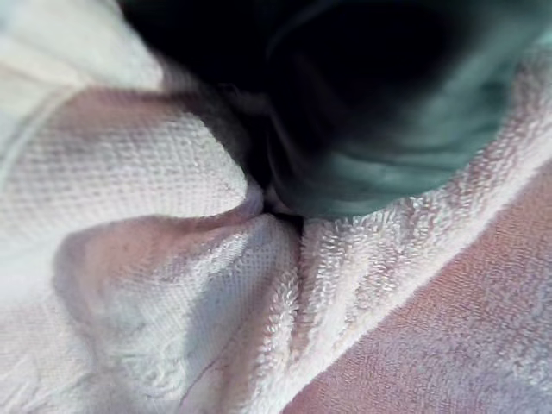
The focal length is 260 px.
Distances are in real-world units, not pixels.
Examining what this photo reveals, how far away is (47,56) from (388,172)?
0.098 metres

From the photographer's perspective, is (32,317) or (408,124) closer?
(408,124)

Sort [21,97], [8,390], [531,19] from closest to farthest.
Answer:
[531,19] → [21,97] → [8,390]

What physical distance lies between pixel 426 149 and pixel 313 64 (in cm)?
3.8

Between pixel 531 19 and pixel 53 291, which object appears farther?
pixel 53 291

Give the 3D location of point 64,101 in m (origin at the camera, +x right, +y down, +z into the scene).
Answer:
(-0.064, -0.034, 0.077)

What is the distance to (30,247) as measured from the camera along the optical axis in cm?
8.2

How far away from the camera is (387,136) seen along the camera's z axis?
2.61 inches

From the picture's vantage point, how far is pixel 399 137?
66mm

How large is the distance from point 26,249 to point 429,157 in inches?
4.90

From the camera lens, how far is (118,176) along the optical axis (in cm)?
7.8

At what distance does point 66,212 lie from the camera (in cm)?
8.0

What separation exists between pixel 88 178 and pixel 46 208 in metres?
0.015

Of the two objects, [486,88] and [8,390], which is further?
[8,390]

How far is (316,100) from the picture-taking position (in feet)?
0.228

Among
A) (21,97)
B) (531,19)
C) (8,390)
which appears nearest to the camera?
(531,19)

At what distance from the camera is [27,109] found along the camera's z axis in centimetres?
7.3

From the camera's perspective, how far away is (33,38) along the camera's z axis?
64mm

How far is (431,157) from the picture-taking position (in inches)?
2.90

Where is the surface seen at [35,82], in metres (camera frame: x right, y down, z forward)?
(-0.069, -0.038, 0.073)

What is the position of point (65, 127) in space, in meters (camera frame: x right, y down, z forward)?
(-0.063, -0.026, 0.077)
